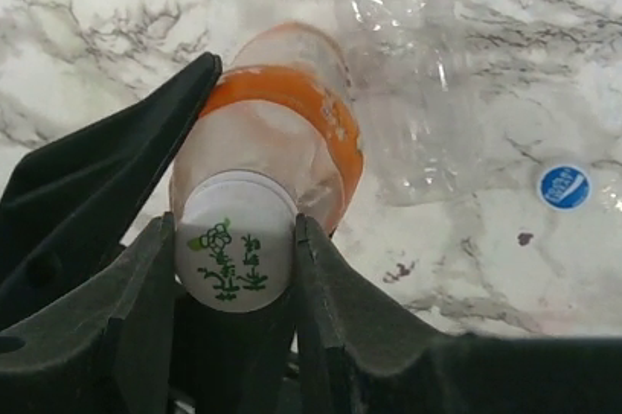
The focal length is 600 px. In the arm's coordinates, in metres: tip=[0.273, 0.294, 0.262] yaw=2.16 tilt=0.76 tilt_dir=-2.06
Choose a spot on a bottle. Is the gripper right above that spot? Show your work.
Bottle: at (270, 151)
Going straight down, the gripper lands at: (240, 234)
Error right in the picture ≈ 0.001 m
Error up in the picture ≈ 0.018 m
Picture right, in the arm's axes = (cos(yaw), sin(yaw)) = (cos(2.16), sin(2.16)) = (-0.556, 0.831)
Picture up, in the arm's axes = (-sin(yaw), cos(yaw)) = (-0.831, -0.556)
Move = error right * picture right + error up * picture up = 0.001 * (-0.556, 0.831) + 0.018 * (-0.831, -0.556) = (-0.016, -0.009) m
New position = tip + move = (0.273, 0.294) + (-0.016, -0.009) = (0.257, 0.285) m
Distance to move = sqrt((-0.016)^2 + (-0.009)^2) = 0.018 m
Lined up (within 0.02 m)? 0.018 < 0.02, so yes
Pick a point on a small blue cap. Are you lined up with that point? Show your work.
Small blue cap: at (561, 186)
Going straight down, the gripper lands at: (240, 234)
Error right in the picture ≈ 0.081 m
Error up in the picture ≈ -0.039 m (measured parallel to the ground, though from here the point appears above the landing spot)
Picture right, in the arm's axes = (cos(yaw), sin(yaw)) = (cos(2.16), sin(2.16)) = (-0.556, 0.831)
Picture up, in the arm's axes = (-sin(yaw), cos(yaw)) = (-0.831, -0.556)
Move = error right * picture right + error up * picture up = 0.081 * (-0.556, 0.831) + (-0.039) * (-0.831, -0.556) = (-0.013, 0.089) m
New position = tip + move = (0.273, 0.294) + (-0.013, 0.089) = (0.260, 0.383) m
Distance to move = sqrt((-0.013)^2 + 0.089^2) = 0.090 m
Lined up (within 0.02 m)? 0.090 >= 0.02, so no
